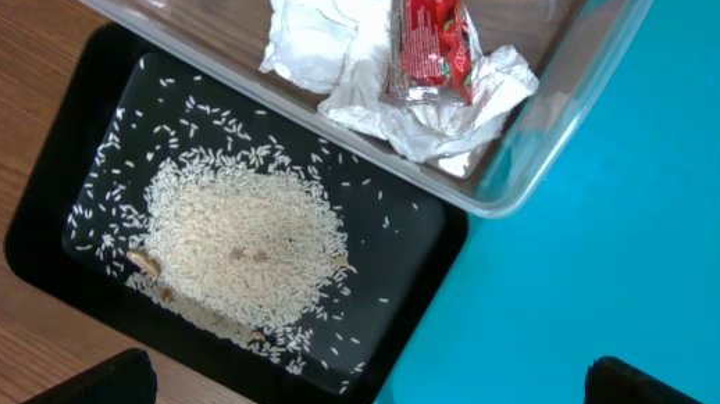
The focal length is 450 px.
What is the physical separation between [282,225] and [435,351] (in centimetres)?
14.6

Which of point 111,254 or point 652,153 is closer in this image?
point 652,153

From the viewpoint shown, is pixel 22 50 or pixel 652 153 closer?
pixel 652 153

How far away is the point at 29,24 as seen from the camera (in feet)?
1.089

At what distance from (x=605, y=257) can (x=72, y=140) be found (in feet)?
1.252

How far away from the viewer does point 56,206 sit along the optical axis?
0.328 m

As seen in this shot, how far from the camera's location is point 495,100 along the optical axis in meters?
0.271

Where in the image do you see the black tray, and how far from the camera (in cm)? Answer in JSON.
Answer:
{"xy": [413, 270], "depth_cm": 32.4}

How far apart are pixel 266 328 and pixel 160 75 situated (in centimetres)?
19.7

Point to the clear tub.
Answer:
(552, 103)

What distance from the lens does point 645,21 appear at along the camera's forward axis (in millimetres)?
299

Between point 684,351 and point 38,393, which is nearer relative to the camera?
point 684,351

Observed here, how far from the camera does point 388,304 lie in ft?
1.076

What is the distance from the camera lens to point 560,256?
31.7cm

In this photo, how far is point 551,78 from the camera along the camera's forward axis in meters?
0.274

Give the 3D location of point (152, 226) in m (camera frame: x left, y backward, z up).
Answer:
(0.152, -0.334, -0.019)

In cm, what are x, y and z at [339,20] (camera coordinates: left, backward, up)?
(1.3, -30.5, 12.1)

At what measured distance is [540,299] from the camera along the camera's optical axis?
32.0cm

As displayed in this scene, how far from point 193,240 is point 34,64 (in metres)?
0.173
